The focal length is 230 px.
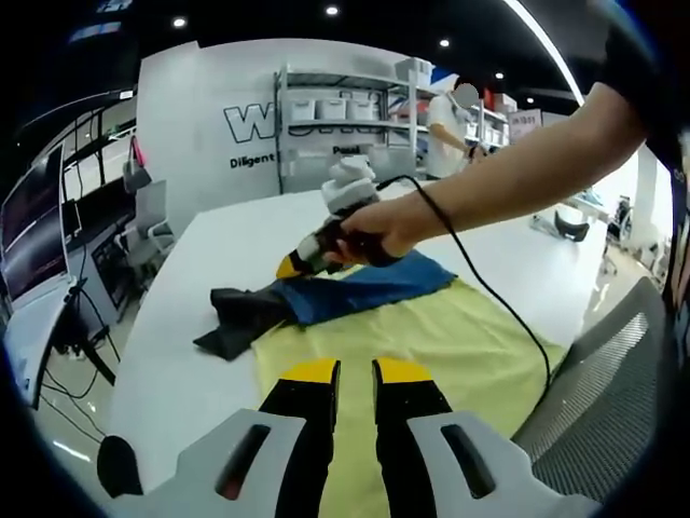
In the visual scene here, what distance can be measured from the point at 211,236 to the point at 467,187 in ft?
2.264

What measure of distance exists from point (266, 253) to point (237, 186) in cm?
229.5

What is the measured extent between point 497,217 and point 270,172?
269.6 centimetres

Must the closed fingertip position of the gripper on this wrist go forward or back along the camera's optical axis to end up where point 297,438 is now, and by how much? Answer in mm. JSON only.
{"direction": "back", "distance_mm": 74}

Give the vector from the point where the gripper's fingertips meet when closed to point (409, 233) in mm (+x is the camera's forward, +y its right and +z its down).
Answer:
(108, 63, -76)

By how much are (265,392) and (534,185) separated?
13.17 inches

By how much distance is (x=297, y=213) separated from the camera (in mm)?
782

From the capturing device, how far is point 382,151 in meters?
2.307

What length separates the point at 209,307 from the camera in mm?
327

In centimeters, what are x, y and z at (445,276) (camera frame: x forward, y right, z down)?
(37.4, 16.5, 3.2)

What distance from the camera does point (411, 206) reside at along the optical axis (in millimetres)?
227

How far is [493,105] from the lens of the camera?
11.160 feet

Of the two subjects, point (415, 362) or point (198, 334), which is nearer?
point (415, 362)

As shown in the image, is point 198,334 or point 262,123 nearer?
point 198,334

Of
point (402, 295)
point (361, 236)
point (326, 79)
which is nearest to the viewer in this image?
point (361, 236)

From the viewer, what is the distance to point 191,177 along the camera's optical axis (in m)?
1.980

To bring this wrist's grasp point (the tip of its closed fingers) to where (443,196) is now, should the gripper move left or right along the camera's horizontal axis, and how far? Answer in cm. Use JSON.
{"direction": "right", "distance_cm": 9.5}

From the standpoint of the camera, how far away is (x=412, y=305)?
327 mm

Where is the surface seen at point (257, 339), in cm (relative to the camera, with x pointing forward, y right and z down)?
(26.6, -12.1, 10.5)

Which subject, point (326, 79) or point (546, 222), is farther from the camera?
point (326, 79)

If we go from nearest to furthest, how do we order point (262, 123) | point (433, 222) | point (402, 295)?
1. point (433, 222)
2. point (402, 295)
3. point (262, 123)

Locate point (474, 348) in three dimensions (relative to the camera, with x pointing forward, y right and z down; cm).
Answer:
(24.3, 15.6, 11.3)

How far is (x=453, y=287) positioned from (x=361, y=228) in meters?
0.209

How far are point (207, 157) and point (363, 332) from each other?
2658mm

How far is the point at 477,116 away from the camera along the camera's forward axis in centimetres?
289.8

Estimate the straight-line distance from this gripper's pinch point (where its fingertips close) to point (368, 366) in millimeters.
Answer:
135

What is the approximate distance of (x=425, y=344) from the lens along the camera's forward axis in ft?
0.847
